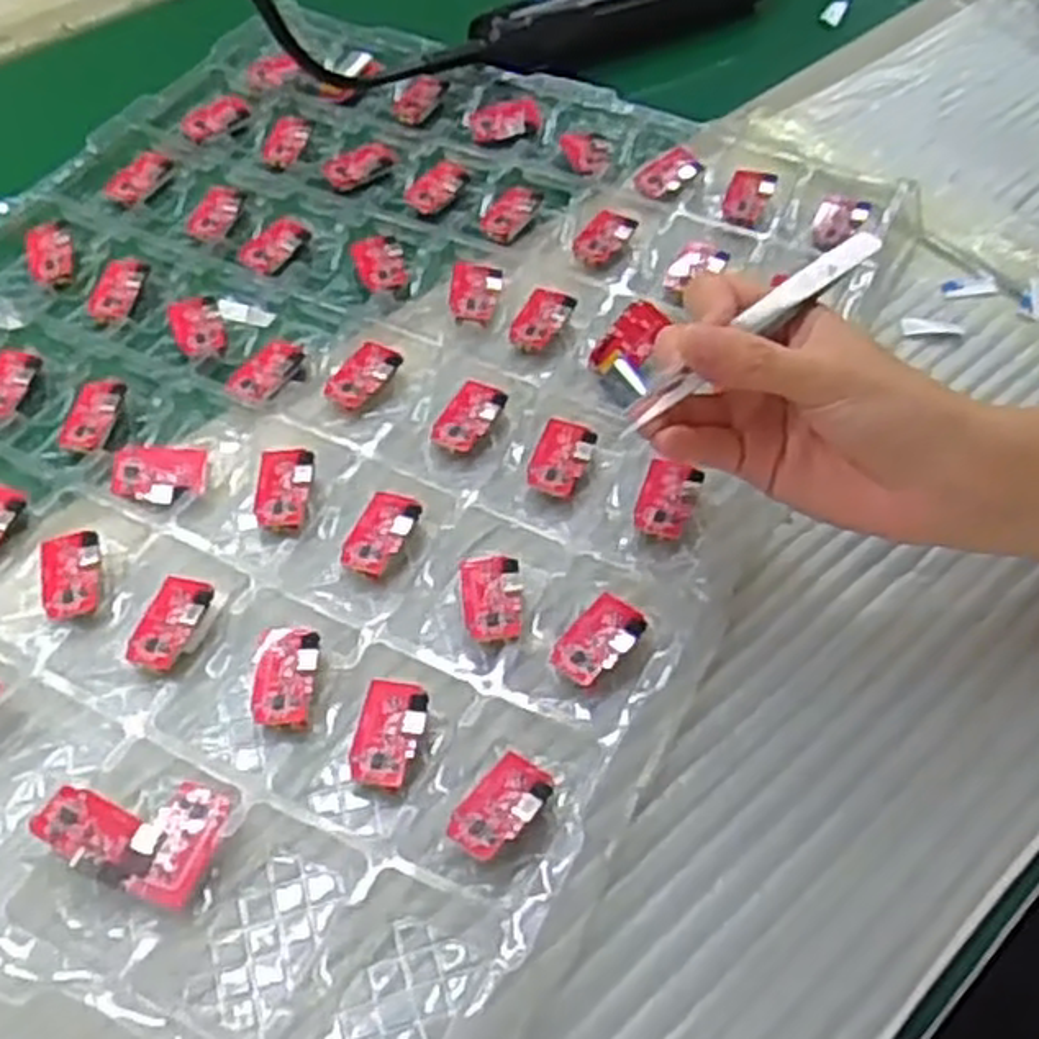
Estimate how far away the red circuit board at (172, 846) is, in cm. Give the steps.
Opposite edges: (203, 783), (151, 904)
Actual span ≈ 4.0 cm
Span in pixels = √((203 − 151)² + (904 − 783)²) = 132 px
Focal length ≈ 1110 px
Distance = focal length × actual span / span in pixels = 1110 × 4.0 / 132 = 33.6 cm
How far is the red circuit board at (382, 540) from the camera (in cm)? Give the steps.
Opposite edges: (402, 495), (357, 574)
Actual span ≈ 3.4 cm
Span in pixels = √((402 − 357)² + (574 − 495)²) = 91 px
Distance = focal length × actual span / span in pixels = 1110 × 3.4 / 91 = 41.5 cm
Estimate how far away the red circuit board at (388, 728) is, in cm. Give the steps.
Opposite edges: (406, 682), (375, 790)
Actual span ≈ 3.7 cm
Span in pixels = √((406 − 375)² + (790 − 682)²) = 112 px
Distance = focal length × actual span / span in pixels = 1110 × 3.7 / 112 = 36.7 cm
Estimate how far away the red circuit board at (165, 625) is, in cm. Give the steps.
Opposite edges: (196, 580), (144, 671)
Actual span ≈ 3.6 cm
Span in pixels = √((196 − 144)² + (671 − 580)²) = 105 px
Distance = focal length × actual span / span in pixels = 1110 × 3.6 / 105 = 38.1 cm
